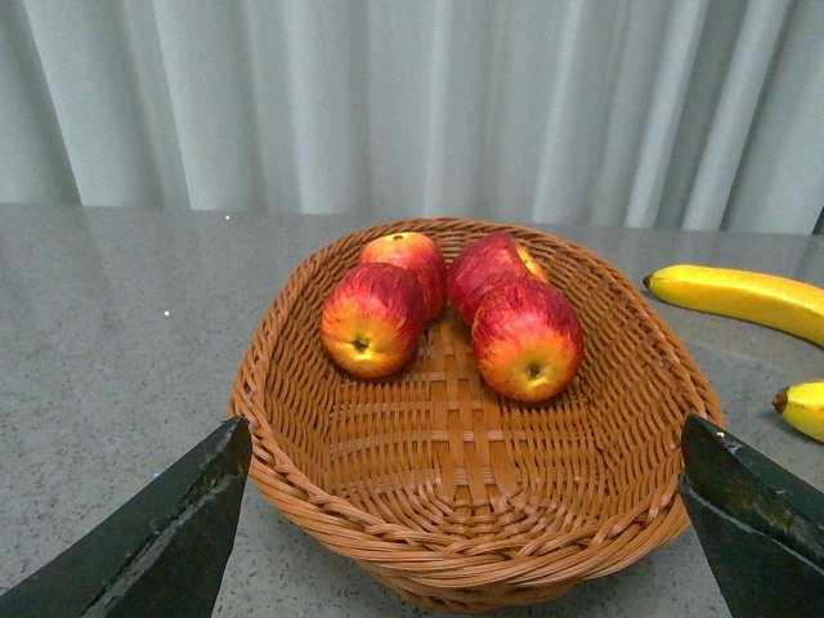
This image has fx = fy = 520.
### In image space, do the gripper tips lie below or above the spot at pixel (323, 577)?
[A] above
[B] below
A

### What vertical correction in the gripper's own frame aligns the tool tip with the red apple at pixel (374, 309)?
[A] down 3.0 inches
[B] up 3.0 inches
A

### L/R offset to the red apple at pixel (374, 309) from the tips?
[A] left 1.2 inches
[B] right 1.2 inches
A

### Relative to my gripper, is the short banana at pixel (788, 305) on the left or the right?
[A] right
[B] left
A

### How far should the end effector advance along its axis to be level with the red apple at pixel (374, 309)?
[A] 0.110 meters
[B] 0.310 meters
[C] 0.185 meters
C

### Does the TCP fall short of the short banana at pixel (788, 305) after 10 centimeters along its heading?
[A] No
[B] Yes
B

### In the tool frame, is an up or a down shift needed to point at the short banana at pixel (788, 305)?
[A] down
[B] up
A

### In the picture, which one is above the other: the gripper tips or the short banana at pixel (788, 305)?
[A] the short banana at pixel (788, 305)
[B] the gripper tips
A

